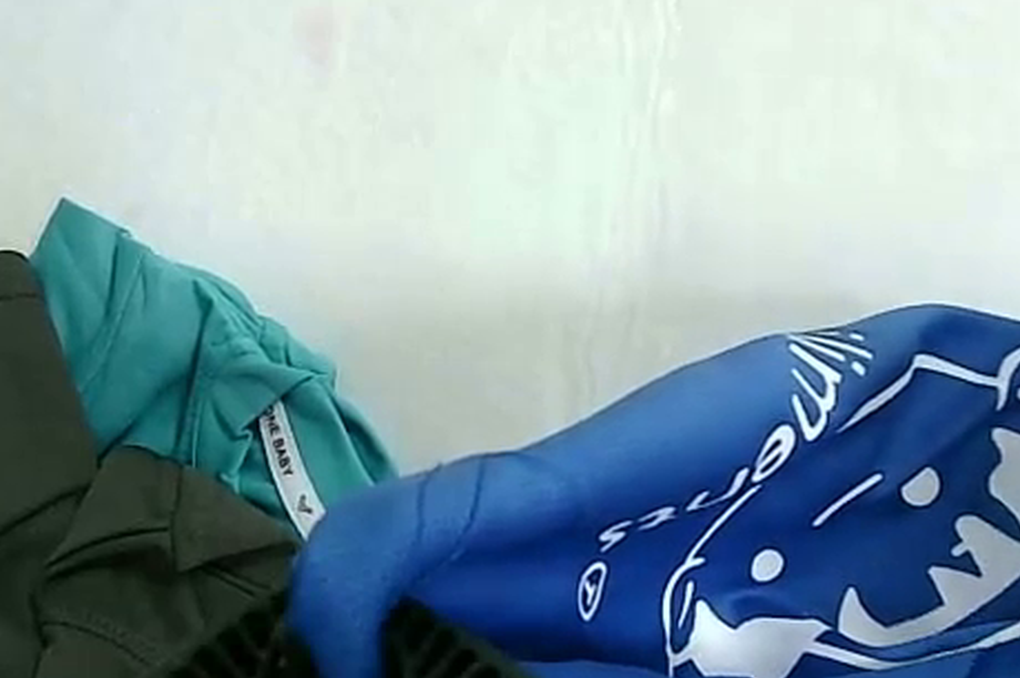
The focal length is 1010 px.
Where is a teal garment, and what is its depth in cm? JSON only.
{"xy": [180, 368], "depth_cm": 29.8}
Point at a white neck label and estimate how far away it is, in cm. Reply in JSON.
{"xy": [282, 455], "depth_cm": 28.6}
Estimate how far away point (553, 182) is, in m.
0.298
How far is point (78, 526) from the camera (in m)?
0.276
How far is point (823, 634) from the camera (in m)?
0.234
